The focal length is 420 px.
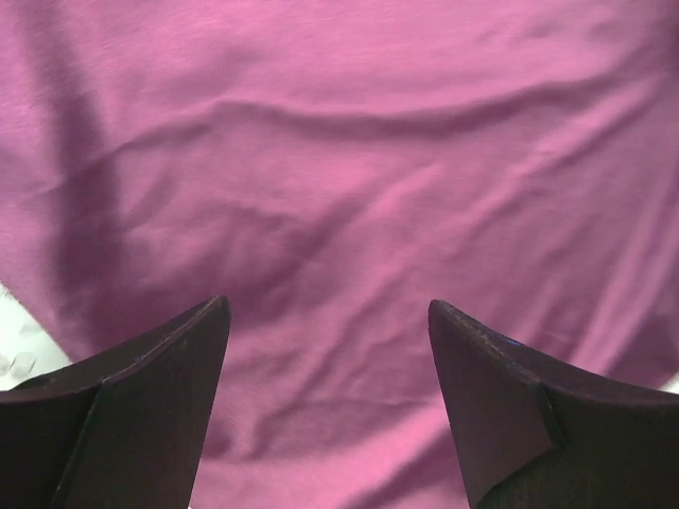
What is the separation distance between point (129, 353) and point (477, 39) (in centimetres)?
18.8

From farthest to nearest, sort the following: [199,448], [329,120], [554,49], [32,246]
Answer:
[554,49]
[329,120]
[32,246]
[199,448]

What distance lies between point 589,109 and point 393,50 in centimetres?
12.3

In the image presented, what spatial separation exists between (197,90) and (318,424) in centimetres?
16.2

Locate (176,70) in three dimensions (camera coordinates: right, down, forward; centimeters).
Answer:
(-5.5, -6.6, 14.6)

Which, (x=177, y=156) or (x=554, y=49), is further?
(x=554, y=49)

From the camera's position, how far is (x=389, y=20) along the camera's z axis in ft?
0.555

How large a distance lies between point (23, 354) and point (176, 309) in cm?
5.5

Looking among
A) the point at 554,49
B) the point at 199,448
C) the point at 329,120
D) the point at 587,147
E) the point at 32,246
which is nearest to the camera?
the point at 199,448

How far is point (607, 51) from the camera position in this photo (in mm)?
215

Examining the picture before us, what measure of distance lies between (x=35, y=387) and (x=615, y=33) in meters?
0.282

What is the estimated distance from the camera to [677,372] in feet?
1.068

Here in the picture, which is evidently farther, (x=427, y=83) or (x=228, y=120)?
(x=427, y=83)

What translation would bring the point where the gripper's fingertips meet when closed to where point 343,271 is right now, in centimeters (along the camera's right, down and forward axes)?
(0.7, -1.2, 4.2)

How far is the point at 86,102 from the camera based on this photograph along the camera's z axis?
0.138 m

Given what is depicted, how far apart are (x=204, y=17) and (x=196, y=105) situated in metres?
0.030

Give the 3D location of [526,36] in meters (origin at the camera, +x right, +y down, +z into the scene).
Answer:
(0.093, -0.105, 0.195)

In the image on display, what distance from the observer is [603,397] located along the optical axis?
0.064 meters

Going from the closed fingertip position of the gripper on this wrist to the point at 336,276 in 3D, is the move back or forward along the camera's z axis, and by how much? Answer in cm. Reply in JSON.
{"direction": "forward", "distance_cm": 4.2}

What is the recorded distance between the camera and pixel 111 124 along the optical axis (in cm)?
14.3

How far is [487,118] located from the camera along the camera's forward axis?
0.199 metres

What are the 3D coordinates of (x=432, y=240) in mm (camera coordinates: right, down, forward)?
(50, -9, 205)

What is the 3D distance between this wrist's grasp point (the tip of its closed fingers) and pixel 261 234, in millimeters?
46

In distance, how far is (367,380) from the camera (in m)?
0.213

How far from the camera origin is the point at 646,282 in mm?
281

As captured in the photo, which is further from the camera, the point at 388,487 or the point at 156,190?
the point at 388,487

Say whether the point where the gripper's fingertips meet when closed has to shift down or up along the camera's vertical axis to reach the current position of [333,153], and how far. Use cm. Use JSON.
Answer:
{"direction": "up", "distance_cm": 6.2}
